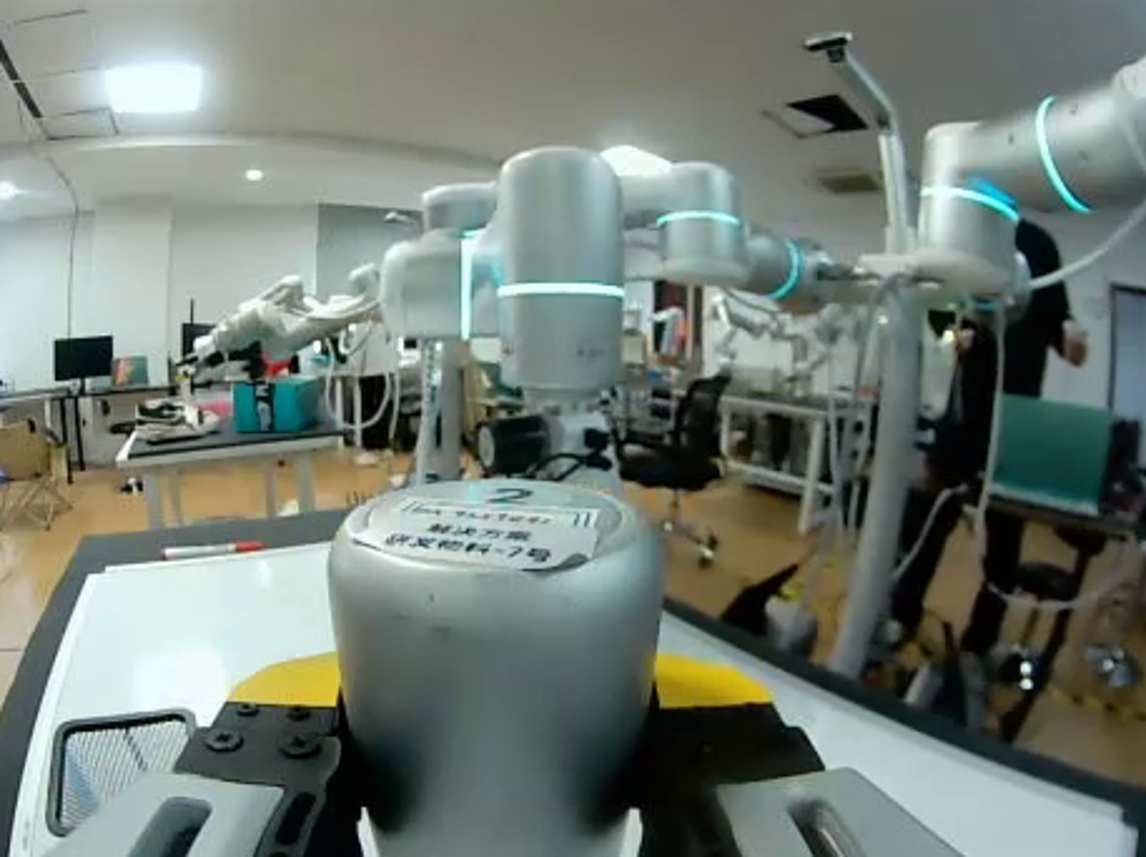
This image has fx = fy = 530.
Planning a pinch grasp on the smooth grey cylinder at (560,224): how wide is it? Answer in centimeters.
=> 9.1 cm.
